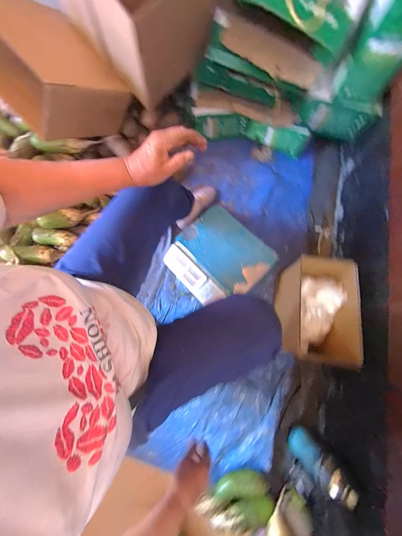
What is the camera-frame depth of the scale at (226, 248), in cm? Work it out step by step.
Edge pixels: (188, 290), (252, 232)
Actual size across the line of sight: about 33.8 cm
Size in the image = sqrt((252 - 188)^2 + (290 - 232)^2) = 86 px
Focal length: about 200 px
Distance from the camera = focal length * actual size / size in the image = 200 * 33.8 / 86 = 78.6 cm
